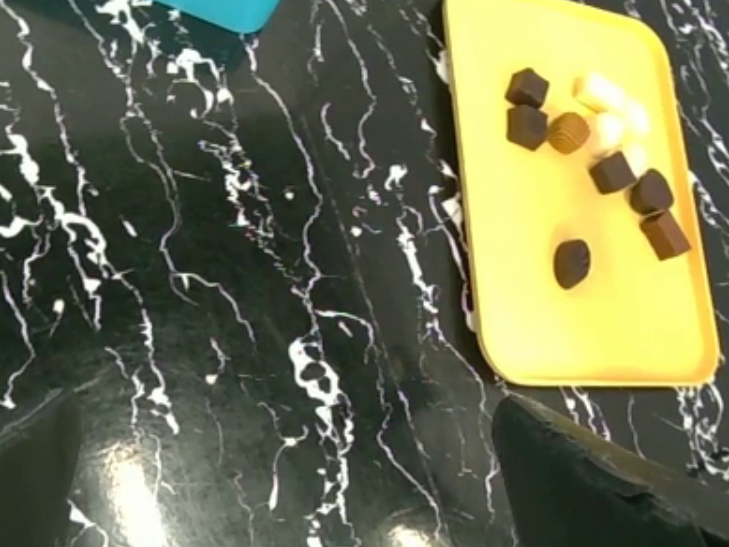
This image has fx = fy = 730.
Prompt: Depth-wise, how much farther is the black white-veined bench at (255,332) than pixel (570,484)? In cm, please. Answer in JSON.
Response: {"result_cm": 30.6}

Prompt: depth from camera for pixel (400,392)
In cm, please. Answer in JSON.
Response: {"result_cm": 45.3}

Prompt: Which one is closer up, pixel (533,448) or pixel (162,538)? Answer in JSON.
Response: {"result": "pixel (533,448)"}

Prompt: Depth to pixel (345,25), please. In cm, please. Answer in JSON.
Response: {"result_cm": 51.2}

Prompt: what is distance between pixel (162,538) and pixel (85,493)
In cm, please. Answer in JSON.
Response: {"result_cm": 4.6}

